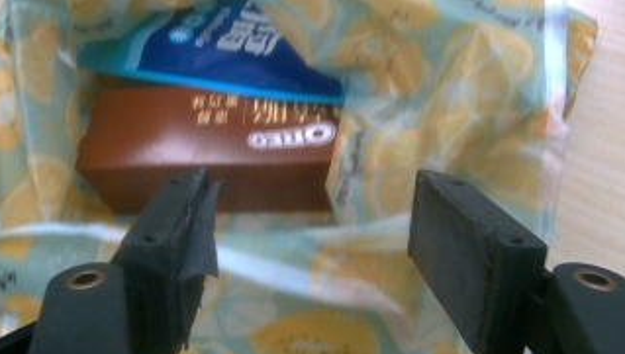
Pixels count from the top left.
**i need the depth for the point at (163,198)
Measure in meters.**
0.085 meters.

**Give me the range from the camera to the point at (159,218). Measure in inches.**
3.0 inches.

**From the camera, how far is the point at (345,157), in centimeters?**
18.8 centimeters.

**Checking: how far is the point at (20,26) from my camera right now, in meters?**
0.191 meters.

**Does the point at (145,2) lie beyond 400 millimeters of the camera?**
No.

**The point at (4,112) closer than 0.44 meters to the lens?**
Yes.

